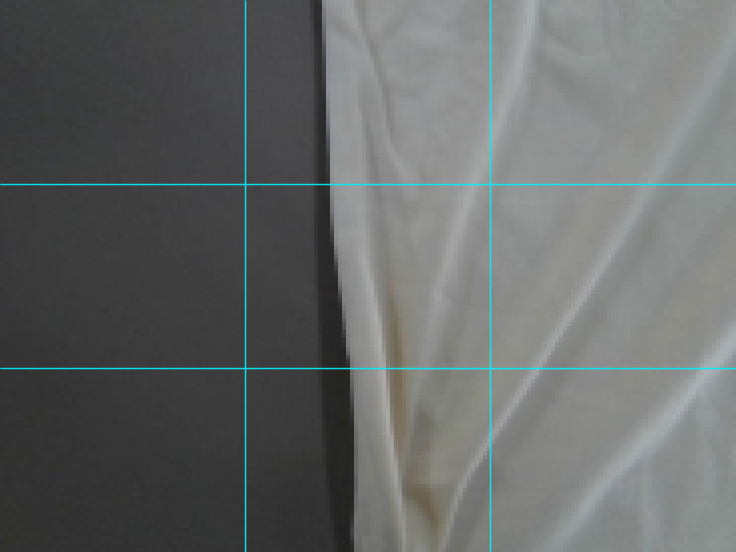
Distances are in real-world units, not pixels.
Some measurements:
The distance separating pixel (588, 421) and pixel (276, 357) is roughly 4 inches.
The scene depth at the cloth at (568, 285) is 7 inches.
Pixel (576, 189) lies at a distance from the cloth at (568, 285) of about 1 inch.
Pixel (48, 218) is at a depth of 6 inches.
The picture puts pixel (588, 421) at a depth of 7 inches.
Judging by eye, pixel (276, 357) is 6 inches from the camera.
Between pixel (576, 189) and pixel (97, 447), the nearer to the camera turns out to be pixel (97, 447).
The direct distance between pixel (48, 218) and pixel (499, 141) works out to 5 inches.
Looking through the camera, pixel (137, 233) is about 6 inches away.
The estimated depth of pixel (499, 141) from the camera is 7 inches.
